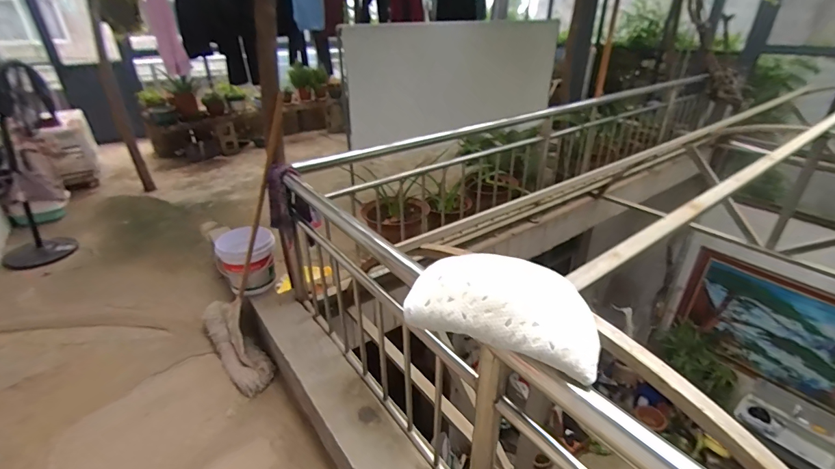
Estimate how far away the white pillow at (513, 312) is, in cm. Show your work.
Endpoints: (411, 286), (600, 350)
True size ≈ 38.6 cm
Size in pixels = sqrt((600 - 411)^2 + (350 - 286)^2) = 200 px
Focal length ≈ 400 px
Depth = focal length * true size / size in pixels = 400 * 38.6 / 200 = 77.2 cm
